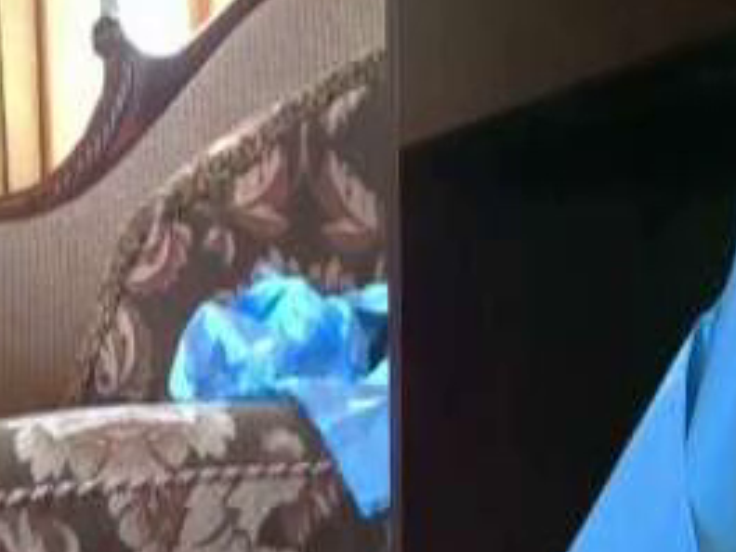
I need the actual distance from point 179,87 to point 458,352, not the on-screen one. Tell me briefly. Answer: Around 1370 mm.
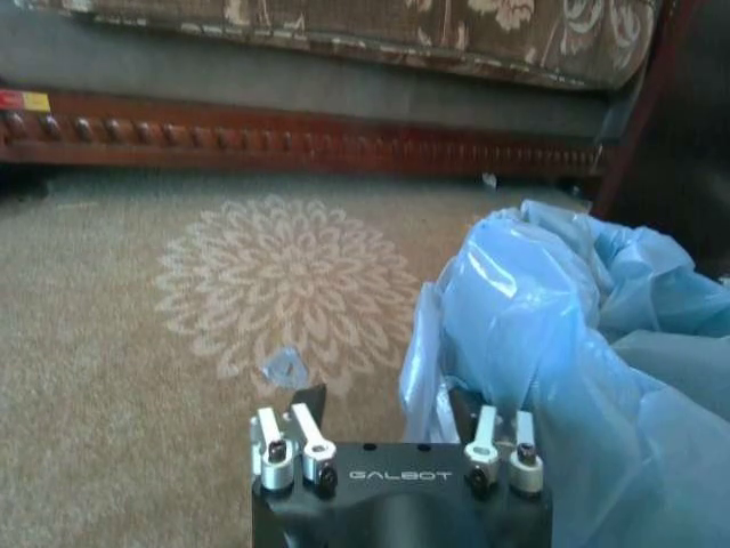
I need the actual distance from point 220,160 to point 536,144, not the on-screen one. Tell me briefly. Answer: Around 806 mm.
